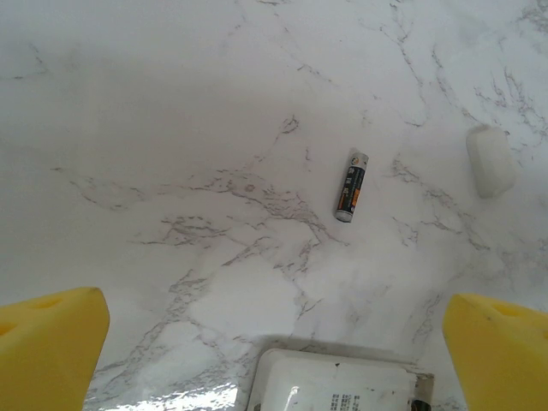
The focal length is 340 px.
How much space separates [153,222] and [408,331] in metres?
0.18

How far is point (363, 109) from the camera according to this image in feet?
0.71

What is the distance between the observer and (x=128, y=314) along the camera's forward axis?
0.471ft

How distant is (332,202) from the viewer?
0.656ft

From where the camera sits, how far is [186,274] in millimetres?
156

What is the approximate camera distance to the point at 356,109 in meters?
0.21

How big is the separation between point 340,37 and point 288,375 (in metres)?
0.20

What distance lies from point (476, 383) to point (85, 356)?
3.87 inches

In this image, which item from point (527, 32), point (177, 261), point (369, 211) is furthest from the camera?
point (527, 32)

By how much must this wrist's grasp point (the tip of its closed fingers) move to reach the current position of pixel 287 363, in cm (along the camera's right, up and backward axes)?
(0.6, -4.7, -6.5)

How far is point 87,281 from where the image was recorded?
13.7 cm

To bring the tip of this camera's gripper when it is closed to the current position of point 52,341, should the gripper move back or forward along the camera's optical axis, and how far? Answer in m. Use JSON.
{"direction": "back", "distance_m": 0.022}

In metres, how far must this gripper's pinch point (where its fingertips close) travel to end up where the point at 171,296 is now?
0.07

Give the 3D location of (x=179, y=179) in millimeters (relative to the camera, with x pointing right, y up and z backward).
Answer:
(-44, 12, -158)

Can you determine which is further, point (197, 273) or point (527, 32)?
point (527, 32)

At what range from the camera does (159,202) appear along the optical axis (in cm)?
15.3

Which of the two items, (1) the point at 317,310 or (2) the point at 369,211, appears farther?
(2) the point at 369,211

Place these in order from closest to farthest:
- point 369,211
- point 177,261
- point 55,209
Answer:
point 55,209 → point 177,261 → point 369,211

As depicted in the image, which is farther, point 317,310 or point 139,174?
point 317,310

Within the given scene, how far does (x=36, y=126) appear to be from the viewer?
0.13m

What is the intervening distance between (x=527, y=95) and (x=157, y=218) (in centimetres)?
36.2

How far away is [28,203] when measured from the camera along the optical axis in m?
0.13

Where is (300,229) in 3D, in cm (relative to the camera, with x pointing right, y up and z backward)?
(1.6, -1.4, -18.8)

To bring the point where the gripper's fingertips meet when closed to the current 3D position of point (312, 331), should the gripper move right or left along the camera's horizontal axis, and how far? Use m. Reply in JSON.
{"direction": "right", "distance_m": 0.021}

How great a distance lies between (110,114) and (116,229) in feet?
0.17

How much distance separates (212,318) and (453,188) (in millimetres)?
204

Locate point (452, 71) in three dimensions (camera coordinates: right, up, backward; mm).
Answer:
(144, 106, -267)
